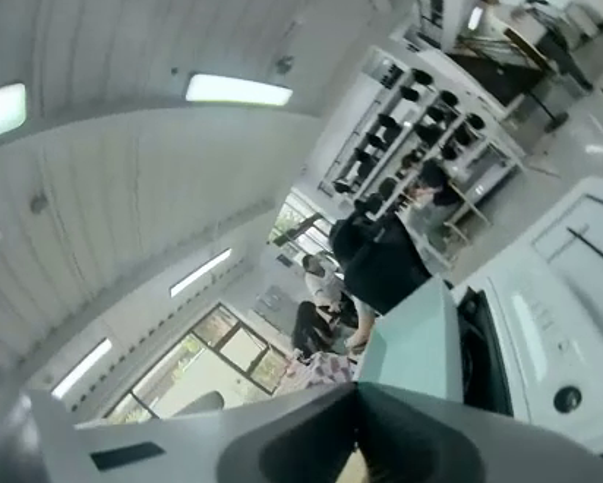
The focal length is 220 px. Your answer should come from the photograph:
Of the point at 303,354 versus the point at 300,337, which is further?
the point at 300,337

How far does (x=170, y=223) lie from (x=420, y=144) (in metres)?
3.254

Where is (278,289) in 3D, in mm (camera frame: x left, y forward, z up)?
(528, 4946, -1053)

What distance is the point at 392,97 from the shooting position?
7.856 feet

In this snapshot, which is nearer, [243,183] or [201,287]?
[243,183]

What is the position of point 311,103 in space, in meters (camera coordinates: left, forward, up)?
(-0.057, 3.219, 2.134)

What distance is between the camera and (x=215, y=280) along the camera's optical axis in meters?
4.631

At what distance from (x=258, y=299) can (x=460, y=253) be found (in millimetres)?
3933

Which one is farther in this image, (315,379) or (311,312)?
(311,312)

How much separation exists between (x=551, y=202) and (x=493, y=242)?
2.184 feet

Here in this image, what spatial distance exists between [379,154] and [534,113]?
2.388m

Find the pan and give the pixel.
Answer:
(479, 352)

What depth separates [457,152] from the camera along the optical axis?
2.233 m

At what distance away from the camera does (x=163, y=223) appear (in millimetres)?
2480

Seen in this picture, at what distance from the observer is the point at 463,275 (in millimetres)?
1795

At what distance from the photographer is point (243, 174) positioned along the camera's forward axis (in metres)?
3.174

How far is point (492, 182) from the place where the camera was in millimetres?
2175

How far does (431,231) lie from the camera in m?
2.345
